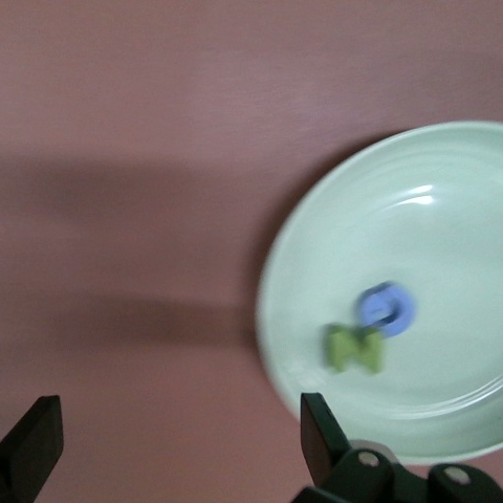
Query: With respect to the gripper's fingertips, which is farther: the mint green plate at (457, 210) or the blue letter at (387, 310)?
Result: the mint green plate
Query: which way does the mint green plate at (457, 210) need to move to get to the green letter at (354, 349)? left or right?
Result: left
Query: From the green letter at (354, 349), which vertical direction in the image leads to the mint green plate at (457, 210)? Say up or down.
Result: up
